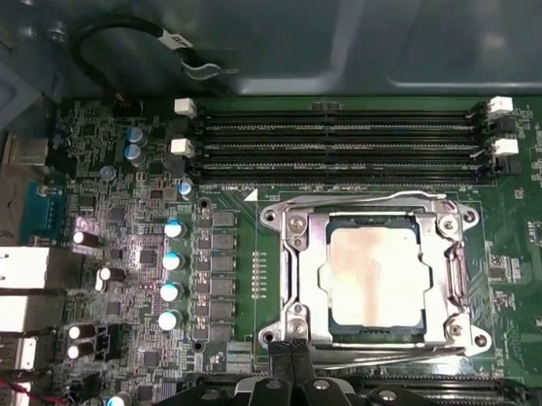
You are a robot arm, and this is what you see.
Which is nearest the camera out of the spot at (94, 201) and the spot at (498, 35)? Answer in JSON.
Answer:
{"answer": "spot at (498, 35)"}
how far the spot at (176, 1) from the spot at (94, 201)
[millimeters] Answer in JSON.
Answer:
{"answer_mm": 102}
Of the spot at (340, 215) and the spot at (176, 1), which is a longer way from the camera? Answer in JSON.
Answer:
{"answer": "spot at (340, 215)"}
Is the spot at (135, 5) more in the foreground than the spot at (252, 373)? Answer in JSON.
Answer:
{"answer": true}
